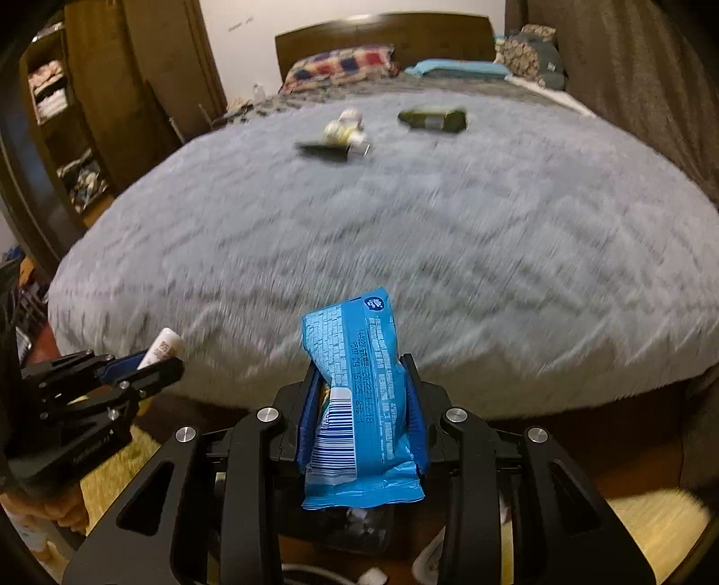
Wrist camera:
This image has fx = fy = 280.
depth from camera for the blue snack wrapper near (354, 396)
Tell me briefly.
The blue snack wrapper near (354, 396) sits about 8.6 centimeters away.
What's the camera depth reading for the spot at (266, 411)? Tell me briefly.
The depth is 7.4 centimeters.
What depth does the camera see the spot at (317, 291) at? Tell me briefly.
Looks like 17.5 centimeters.
